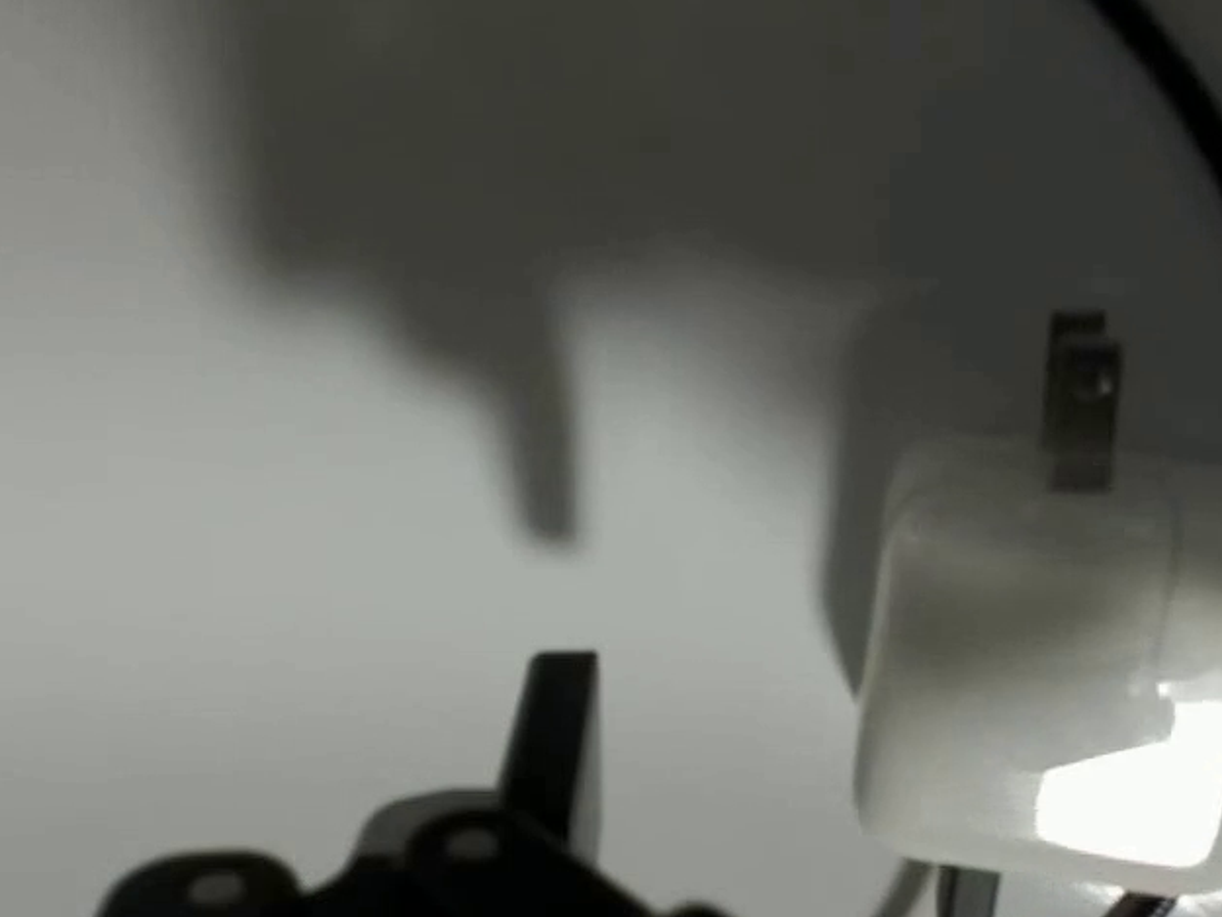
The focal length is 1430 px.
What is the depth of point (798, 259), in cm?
17.1
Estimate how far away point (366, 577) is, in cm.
19.4
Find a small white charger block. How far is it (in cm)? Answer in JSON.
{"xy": [1093, 618], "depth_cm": 15.0}
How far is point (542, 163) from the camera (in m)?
0.170
